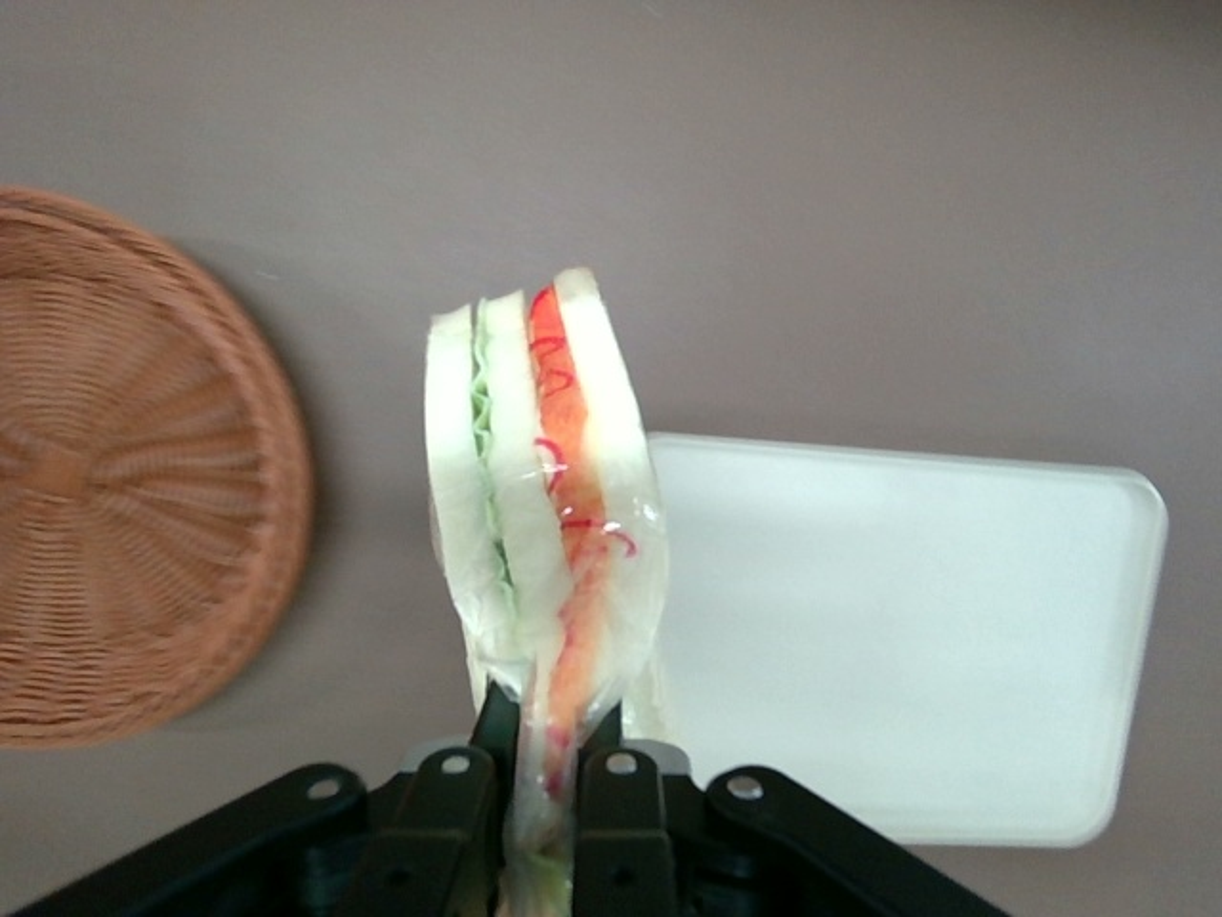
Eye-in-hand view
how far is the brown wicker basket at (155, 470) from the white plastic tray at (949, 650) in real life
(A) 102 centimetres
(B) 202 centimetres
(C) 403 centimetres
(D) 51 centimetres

(D)

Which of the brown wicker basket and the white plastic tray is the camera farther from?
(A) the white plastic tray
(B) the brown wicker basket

(A)

